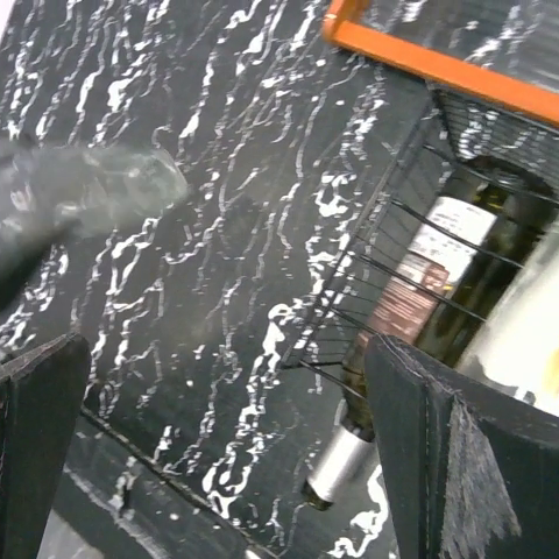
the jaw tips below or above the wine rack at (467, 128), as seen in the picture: below
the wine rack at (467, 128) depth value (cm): 42.6
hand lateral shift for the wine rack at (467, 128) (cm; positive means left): -19.3
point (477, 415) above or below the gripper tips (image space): below
